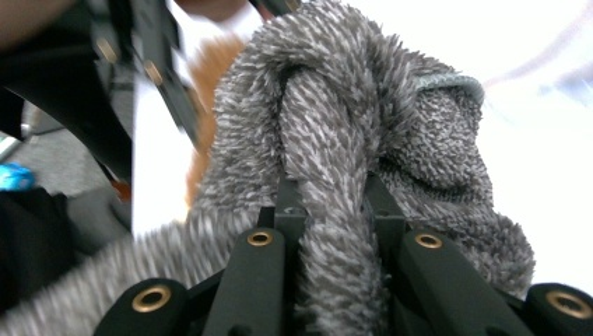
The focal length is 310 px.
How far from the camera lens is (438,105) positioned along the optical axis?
9.8cm

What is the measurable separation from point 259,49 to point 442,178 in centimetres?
6.8

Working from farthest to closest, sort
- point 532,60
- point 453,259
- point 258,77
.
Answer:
point 532,60
point 258,77
point 453,259

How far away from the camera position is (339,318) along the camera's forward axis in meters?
0.066

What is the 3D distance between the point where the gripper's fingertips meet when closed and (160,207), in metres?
0.179

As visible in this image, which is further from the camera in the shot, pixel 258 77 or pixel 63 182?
pixel 63 182

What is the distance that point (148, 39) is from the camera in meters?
0.148

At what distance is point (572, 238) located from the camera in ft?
0.650

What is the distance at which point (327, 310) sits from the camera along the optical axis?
67mm

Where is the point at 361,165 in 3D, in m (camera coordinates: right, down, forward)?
(0.018, -0.001, 0.085)

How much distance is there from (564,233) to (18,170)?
1409 mm

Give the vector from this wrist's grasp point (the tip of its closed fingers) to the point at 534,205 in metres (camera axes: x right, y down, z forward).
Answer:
(0.157, 0.019, 0.098)

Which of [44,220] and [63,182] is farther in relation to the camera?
[63,182]

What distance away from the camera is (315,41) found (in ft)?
0.274

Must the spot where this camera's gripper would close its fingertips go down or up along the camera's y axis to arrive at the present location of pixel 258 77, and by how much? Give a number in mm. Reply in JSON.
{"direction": "up", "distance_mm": 33}

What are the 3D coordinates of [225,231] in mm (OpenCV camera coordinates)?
(-21, 19, 91)

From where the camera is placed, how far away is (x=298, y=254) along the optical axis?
76 mm

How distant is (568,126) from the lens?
0.232 meters

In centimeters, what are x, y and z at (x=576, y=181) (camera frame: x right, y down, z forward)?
(19.8, 0.9, 21.3)

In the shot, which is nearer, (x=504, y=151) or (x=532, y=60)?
(x=504, y=151)

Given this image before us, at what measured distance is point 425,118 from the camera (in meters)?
0.097

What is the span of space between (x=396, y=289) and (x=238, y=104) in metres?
0.067

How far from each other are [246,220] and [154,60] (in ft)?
0.343

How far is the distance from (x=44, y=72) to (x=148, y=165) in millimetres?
167

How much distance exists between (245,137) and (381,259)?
0.053 m

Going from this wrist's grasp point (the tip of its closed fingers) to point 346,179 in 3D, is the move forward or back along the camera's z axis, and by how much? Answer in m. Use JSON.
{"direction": "back", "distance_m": 0.032}

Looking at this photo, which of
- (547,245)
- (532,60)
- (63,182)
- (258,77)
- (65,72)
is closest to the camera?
(258,77)
